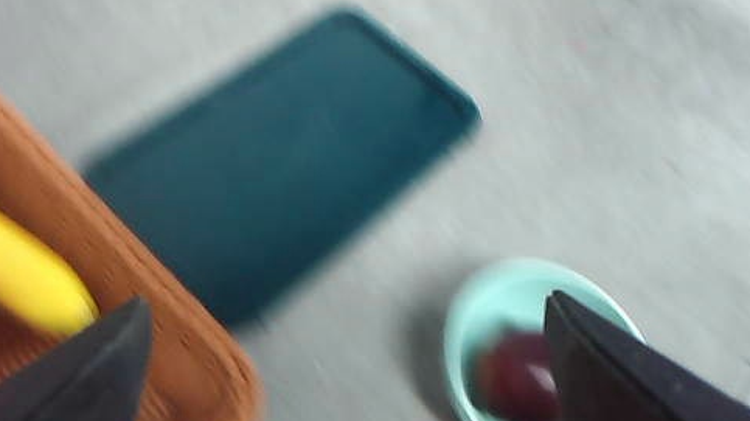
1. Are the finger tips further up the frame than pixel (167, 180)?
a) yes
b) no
b)
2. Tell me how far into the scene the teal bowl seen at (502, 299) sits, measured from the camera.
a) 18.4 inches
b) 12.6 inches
a)
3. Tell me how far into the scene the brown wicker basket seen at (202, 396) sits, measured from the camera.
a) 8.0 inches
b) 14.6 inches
b)
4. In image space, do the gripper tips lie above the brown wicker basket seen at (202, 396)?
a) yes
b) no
a)
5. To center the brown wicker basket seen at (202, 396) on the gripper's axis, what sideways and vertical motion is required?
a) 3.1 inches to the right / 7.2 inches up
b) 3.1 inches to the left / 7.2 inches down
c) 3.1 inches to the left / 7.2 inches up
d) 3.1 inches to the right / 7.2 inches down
b)
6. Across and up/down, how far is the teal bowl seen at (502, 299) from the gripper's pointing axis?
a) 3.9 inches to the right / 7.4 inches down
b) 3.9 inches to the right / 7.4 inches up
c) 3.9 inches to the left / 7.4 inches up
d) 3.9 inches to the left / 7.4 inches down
a)
